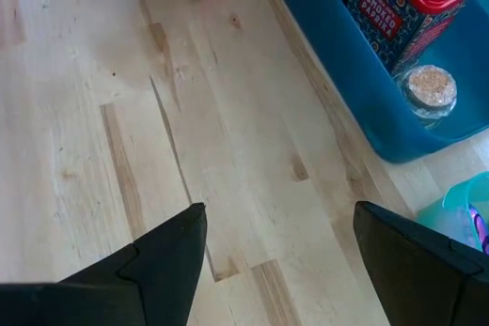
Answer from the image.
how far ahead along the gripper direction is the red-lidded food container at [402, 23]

I'd say 0.126m.

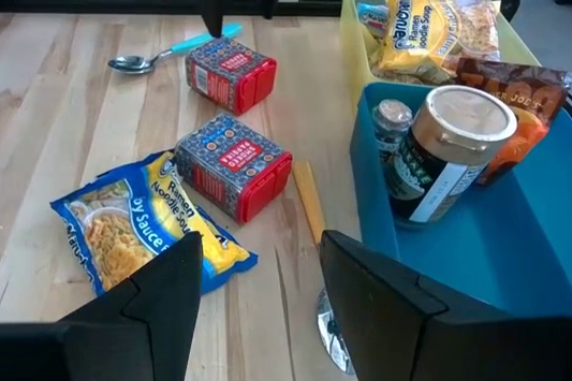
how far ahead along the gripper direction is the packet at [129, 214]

I'd say 0.154m.

